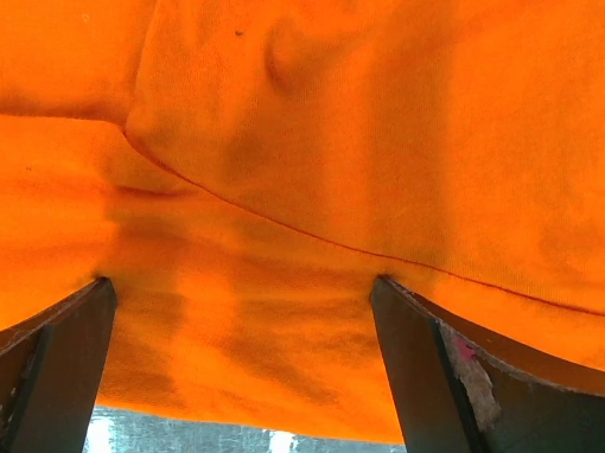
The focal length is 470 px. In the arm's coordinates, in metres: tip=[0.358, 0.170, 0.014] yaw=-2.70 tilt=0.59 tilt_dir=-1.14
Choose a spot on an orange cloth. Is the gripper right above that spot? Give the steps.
Orange cloth: pixel (241, 129)
Spot straight below the gripper: (242, 288)
Offset right in the picture: about 0.001 m
Offset up in the picture: about 0.051 m
Picture right, in the arm's axes = (cos(yaw), sin(yaw)) = (cos(-2.70), sin(-2.70)) = (-0.904, -0.427)
Picture up, in the arm's axes = (-sin(yaw), cos(yaw)) = (0.427, -0.904)
Move = offset right * picture right + offset up * picture up = 0.001 * (-0.904, -0.427) + 0.051 * (0.427, -0.904) = (0.021, -0.047) m
Goal = tip + move = (0.358, 0.170) + (0.021, -0.047) = (0.379, 0.123) m
Length of the move = sqrt(0.021^2 + (-0.047)^2) = 0.051 m
Lined up (within 0.02 m)? 0.051 >= 0.02, so no
